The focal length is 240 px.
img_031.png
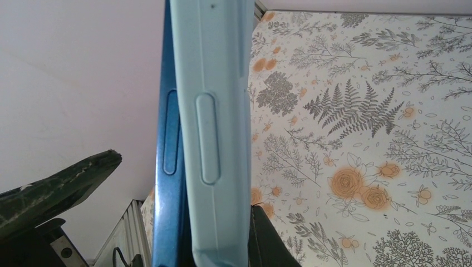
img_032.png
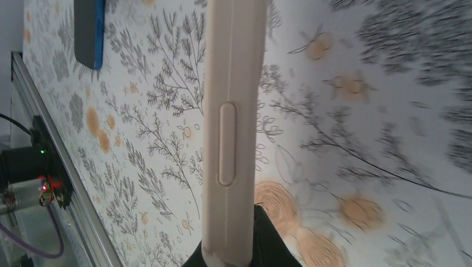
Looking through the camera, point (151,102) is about 23.7cm away.
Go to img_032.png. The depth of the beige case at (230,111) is 5.0cm.
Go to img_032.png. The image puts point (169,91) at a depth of 21.7cm.
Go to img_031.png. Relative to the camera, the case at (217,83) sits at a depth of 4.4cm.
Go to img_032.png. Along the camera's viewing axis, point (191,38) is 19.1cm out.
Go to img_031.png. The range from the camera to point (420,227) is 25.6cm.
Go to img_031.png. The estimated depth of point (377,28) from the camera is 38.9cm.
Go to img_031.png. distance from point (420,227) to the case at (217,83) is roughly 31.3cm
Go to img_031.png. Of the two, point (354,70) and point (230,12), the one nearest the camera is point (230,12).
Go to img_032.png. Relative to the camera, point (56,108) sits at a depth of 42.8cm.
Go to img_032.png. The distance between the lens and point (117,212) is 31.9cm.
